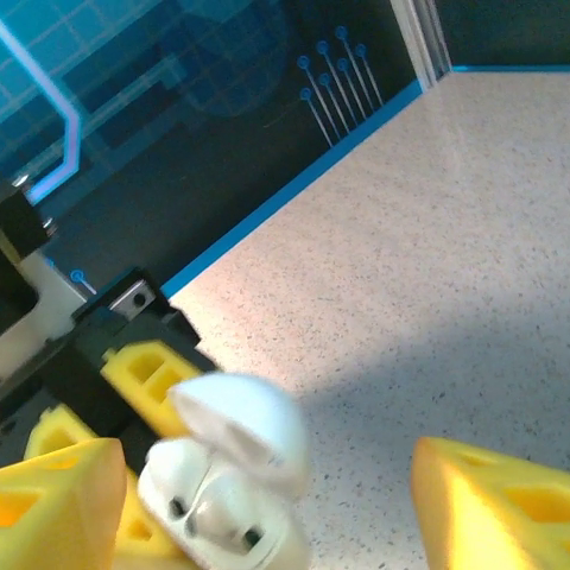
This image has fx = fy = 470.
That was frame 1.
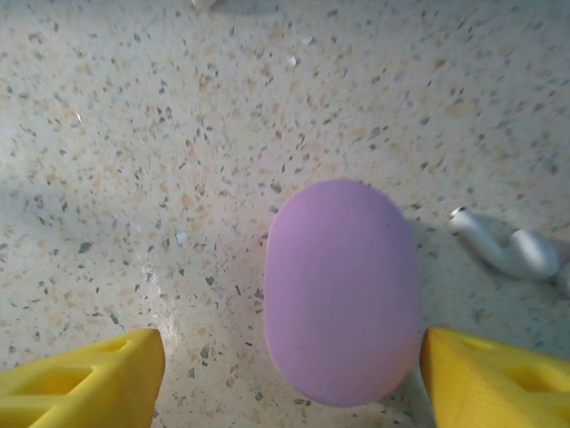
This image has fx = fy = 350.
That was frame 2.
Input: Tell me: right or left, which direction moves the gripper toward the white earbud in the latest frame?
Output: right
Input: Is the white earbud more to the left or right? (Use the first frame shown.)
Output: left
